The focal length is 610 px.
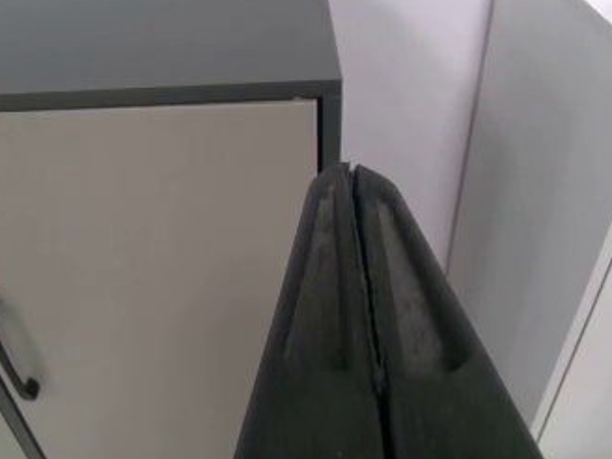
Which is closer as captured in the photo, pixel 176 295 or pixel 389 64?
pixel 176 295

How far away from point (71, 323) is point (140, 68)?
0.208m

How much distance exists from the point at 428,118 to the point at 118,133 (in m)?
0.420

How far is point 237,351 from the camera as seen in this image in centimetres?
49.9

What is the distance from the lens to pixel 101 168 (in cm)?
38.4

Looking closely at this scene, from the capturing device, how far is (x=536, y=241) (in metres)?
0.514

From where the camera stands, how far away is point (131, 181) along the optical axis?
39.1 cm

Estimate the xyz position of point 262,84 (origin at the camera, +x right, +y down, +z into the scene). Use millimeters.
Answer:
(-27, -88, 369)

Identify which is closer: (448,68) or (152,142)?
(152,142)

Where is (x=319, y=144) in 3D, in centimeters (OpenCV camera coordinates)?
(0.9, -5.4, 38.8)

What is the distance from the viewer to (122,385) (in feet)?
1.686

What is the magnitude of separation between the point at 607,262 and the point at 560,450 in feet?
0.806

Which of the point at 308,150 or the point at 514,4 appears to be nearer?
the point at 308,150

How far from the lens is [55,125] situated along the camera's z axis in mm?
364

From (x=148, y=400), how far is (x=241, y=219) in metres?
0.212

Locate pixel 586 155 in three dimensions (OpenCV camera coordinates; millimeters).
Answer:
(197, -52, 426)

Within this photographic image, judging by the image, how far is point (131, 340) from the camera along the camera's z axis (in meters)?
0.482

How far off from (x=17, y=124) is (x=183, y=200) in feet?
0.361

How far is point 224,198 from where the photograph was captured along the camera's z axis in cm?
40.3

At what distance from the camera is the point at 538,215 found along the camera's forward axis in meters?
0.512

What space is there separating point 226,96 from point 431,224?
49.2cm
